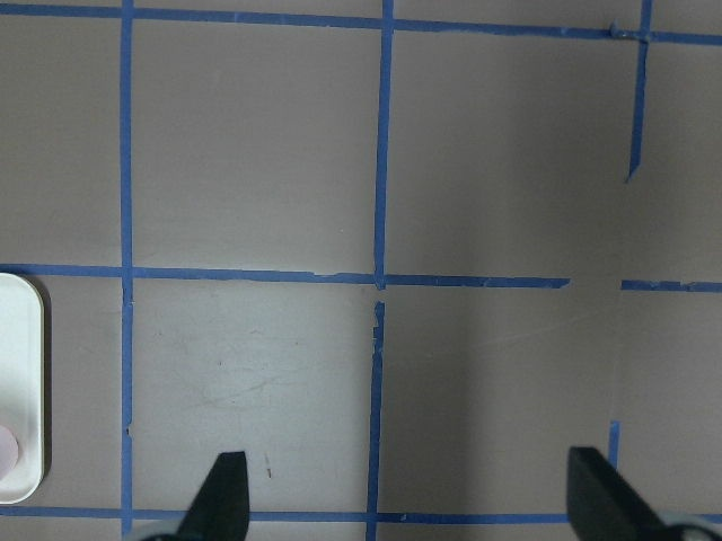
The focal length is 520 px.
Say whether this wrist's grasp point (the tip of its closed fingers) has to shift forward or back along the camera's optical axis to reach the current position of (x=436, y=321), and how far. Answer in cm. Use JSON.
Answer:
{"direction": "forward", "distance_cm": 35.1}

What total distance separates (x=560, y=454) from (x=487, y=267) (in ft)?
0.67

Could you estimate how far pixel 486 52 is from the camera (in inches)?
19.42

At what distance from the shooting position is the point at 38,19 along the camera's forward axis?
477 mm

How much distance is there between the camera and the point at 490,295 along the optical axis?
511mm

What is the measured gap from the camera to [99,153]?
488 millimetres

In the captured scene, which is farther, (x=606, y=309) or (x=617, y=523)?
(x=606, y=309)

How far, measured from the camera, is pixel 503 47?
0.49 metres

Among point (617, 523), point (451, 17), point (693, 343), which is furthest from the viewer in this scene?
point (693, 343)

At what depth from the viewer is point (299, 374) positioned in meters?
0.51

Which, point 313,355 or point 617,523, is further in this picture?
point 313,355

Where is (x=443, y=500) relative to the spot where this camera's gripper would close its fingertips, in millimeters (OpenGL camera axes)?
(68, -172, -365)

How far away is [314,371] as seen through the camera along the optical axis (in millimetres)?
511

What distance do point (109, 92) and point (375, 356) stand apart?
13.84 inches

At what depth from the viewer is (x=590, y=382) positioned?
52.1 cm

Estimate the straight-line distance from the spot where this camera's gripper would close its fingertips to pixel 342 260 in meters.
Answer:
0.35

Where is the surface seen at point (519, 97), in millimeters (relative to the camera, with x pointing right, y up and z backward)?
(148, 167, -498)

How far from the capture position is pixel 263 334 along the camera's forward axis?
506 millimetres

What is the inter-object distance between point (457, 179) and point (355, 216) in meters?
0.10

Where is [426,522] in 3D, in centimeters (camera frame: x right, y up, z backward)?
(6.3, -25.2, -52.6)

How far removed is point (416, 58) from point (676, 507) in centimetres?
52.2

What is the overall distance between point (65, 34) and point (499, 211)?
1.430ft

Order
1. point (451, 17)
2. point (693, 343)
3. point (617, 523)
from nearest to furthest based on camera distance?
point (617, 523)
point (451, 17)
point (693, 343)

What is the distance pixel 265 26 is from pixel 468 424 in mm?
428

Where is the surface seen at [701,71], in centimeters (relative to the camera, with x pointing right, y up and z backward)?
(32.5, 19.4, -50.2)

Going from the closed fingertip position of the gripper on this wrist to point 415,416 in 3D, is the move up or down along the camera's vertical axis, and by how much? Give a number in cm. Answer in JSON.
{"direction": "down", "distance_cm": 8.5}
